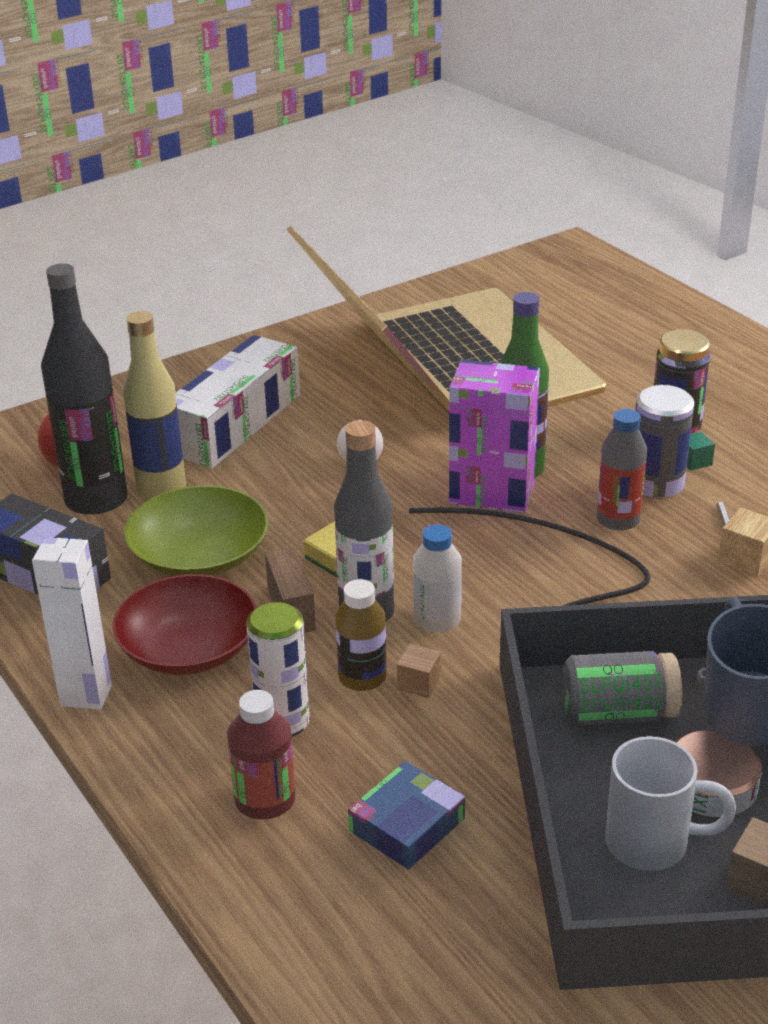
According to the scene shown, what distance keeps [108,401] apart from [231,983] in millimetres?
733

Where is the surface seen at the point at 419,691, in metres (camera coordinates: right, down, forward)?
(0.036, 0.180, 1.508)

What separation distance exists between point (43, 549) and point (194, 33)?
3.50 meters

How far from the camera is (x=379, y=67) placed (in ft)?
16.64

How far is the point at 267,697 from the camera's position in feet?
4.38

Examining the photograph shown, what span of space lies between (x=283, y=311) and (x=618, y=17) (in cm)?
149.9

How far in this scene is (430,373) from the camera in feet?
6.61

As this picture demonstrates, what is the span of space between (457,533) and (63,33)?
10.143ft

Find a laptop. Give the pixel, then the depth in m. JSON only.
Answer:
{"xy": [460, 338], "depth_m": 2.091}

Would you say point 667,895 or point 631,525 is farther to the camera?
point 631,525

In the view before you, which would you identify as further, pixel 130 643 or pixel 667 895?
pixel 130 643

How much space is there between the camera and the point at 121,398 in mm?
2000

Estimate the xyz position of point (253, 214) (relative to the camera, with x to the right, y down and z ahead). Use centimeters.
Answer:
(-37.9, -86.4, 436.3)

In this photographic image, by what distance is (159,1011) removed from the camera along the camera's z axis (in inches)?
84.04

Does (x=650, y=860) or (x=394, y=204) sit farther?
(x=394, y=204)

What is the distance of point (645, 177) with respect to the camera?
4.53 metres

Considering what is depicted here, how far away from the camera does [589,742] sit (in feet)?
4.75

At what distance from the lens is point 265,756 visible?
4.376 feet
